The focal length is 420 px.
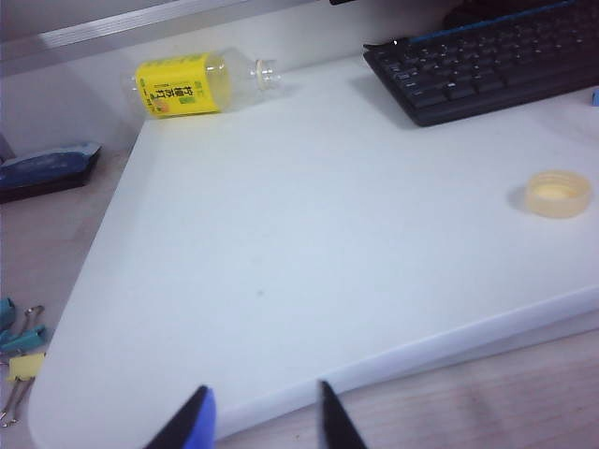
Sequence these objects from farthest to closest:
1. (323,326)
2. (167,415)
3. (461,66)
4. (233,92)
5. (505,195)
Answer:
(233,92), (461,66), (505,195), (323,326), (167,415)

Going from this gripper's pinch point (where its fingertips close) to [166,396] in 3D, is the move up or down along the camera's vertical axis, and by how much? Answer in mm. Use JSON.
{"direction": "down", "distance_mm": 41}

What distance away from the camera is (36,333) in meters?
0.31

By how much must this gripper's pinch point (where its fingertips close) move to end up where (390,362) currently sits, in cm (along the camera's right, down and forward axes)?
(4.7, 2.4, 9.9)

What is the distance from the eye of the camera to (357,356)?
194 millimetres

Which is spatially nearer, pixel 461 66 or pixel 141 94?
pixel 461 66

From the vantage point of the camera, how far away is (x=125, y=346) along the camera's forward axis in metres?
0.23

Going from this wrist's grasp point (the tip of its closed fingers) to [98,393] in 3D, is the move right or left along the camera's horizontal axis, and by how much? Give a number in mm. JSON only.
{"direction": "left", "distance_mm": 91}

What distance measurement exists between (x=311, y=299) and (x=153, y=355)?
3.37 inches

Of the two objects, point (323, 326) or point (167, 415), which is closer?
point (167, 415)

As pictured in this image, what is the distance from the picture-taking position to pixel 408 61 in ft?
1.34

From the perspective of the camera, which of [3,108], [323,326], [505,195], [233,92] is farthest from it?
[3,108]

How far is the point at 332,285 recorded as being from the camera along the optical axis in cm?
23.3

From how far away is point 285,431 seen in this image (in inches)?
8.90

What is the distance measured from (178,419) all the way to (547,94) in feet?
1.26

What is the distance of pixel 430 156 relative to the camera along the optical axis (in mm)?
323

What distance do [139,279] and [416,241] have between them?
17.2 centimetres

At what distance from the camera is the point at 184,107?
474 millimetres

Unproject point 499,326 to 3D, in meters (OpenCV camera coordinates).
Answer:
(0.090, 0.047, 0.199)

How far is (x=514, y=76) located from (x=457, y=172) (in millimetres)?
126

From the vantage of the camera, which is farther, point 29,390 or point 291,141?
point 291,141

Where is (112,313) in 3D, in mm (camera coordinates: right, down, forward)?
(-113, 51, 248)

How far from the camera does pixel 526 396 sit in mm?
224

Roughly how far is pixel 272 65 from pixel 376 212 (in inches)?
10.37

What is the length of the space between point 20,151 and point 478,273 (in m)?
0.60

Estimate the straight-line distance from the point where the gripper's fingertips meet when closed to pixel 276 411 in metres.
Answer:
0.10

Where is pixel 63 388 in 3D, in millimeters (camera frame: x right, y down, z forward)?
(-121, 81, 211)
